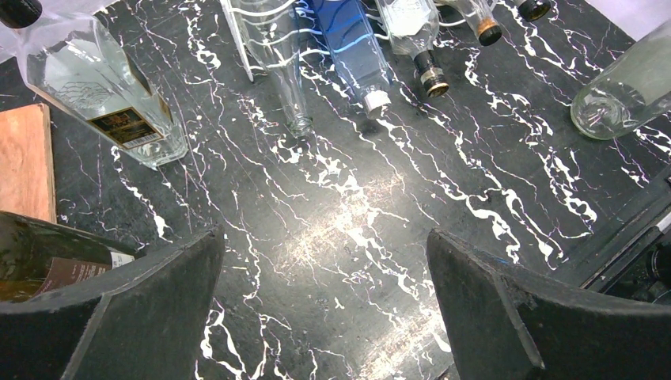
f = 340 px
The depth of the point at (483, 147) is 0.465 m.
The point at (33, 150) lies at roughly 0.446 m from the camera.
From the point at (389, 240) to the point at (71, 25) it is 0.377 m.
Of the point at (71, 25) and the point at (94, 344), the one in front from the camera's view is the point at (94, 344).
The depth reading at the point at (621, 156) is 0.463 m.
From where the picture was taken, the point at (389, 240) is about 0.429 m away.
